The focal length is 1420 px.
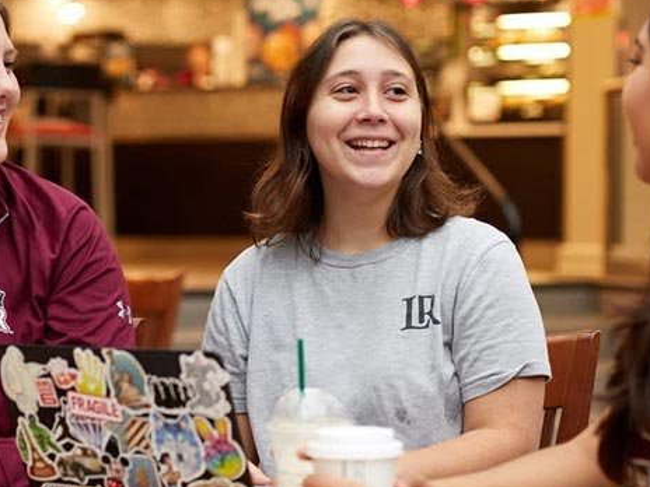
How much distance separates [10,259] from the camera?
1996 mm

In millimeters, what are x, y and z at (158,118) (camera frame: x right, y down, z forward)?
(-1538, -1161, 13169)

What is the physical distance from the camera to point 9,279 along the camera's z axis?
1.98 m

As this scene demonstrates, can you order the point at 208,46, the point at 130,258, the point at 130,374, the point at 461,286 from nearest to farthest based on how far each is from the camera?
the point at 130,374, the point at 461,286, the point at 130,258, the point at 208,46

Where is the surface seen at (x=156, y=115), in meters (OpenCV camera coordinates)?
(-1.56, -1.19, 13.16)

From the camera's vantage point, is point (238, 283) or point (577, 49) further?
point (577, 49)

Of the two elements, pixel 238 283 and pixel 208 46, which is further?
pixel 208 46

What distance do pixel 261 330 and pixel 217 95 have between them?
10924 millimetres

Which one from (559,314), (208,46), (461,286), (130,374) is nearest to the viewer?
(130,374)

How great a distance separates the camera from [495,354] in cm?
200

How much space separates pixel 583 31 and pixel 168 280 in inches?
285

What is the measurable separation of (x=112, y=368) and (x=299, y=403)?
0.69 feet

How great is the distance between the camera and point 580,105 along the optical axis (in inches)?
386

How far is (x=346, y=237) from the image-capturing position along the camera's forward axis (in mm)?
2166

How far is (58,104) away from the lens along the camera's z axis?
11.5m

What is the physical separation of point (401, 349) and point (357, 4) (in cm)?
1247

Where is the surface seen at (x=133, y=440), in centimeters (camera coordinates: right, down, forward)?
(-21, 21, 153)

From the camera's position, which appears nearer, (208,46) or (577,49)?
(577,49)

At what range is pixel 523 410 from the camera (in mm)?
2003

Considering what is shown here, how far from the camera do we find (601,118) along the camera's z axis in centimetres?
972

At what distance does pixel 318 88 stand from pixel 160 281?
96cm

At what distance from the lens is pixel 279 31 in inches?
564

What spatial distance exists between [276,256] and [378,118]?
0.89 feet
